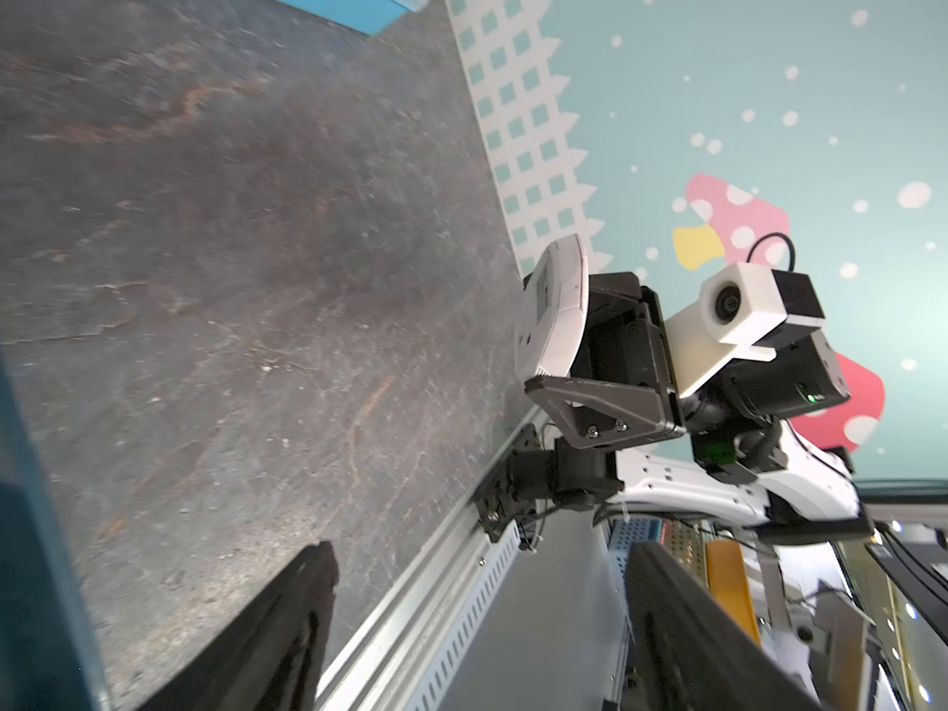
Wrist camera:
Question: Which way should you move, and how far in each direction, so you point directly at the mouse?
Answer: You'd go 4.1 centimetres to the right and 1.0 centimetres up.

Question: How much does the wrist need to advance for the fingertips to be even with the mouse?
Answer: Approximately 13.1 centimetres.

